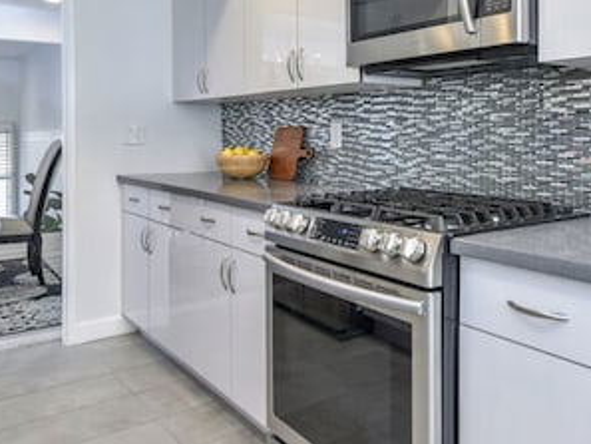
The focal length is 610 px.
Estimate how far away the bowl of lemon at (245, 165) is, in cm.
313.3
